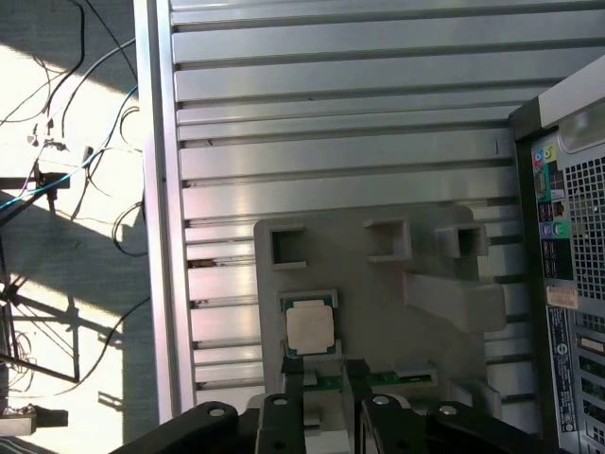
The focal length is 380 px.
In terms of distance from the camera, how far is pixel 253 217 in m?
0.372

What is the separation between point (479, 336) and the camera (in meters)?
0.366

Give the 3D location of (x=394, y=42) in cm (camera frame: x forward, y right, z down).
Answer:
(38.0, 9.4, -19.4)

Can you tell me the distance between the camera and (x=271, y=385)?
355 mm

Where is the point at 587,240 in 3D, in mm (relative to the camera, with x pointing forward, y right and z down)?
(303, 234, 7)

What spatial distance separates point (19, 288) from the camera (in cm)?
116.9

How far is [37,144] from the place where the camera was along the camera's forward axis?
1.172 m

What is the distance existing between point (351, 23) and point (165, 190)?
0.254 meters

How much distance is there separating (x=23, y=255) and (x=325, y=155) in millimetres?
1219

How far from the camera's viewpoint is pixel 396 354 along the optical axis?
0.362 metres

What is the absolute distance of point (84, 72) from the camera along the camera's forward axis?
1.195 m

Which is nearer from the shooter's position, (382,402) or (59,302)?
(382,402)

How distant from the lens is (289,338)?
1.132 feet

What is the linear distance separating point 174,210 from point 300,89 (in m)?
0.174

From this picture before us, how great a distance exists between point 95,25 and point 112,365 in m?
1.093

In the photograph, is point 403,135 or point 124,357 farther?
point 124,357

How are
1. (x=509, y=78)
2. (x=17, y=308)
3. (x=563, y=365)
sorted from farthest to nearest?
(x=17, y=308) > (x=509, y=78) > (x=563, y=365)

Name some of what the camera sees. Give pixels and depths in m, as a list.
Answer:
- cpu [311,327]: 0.346 m
- fixture [364,294]: 0.363 m
